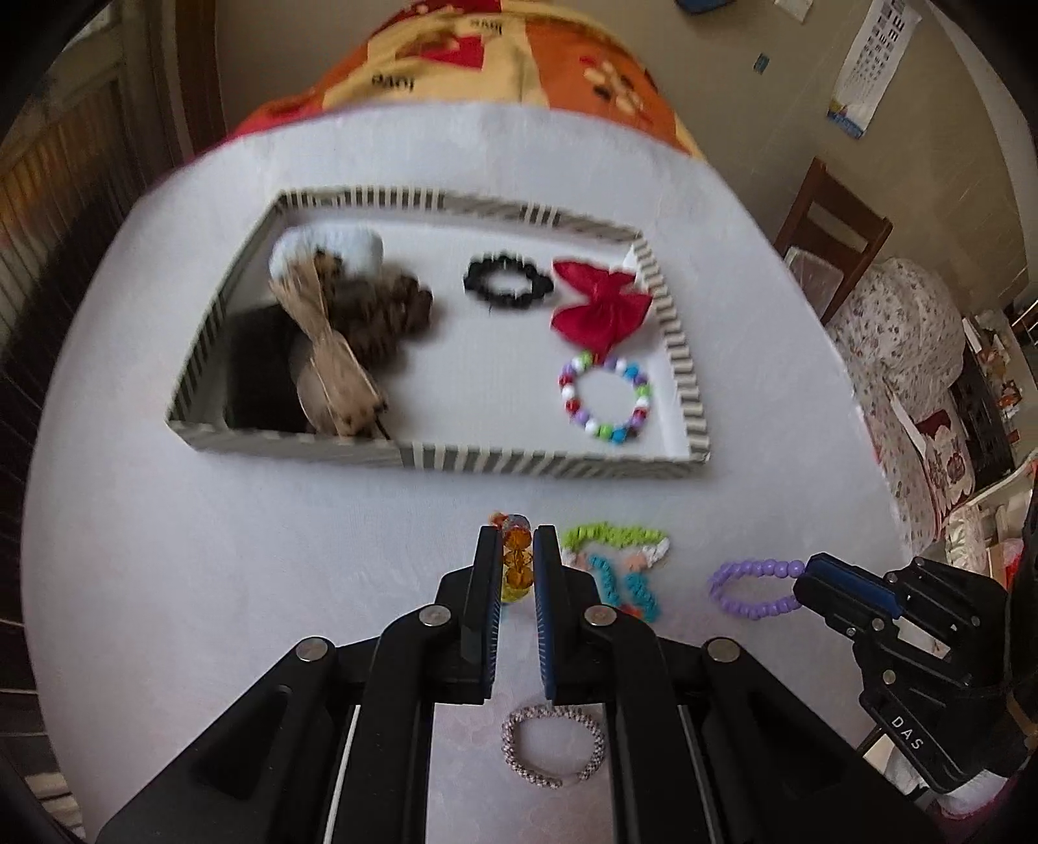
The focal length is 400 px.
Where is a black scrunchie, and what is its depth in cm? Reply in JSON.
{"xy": [481, 268], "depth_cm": 28.6}
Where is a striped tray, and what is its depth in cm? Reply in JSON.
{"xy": [196, 408], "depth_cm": 18.8}
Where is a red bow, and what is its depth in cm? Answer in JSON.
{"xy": [614, 315], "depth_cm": 27.5}
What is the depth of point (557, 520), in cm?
22.8
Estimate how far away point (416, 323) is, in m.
0.25
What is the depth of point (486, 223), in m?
0.31
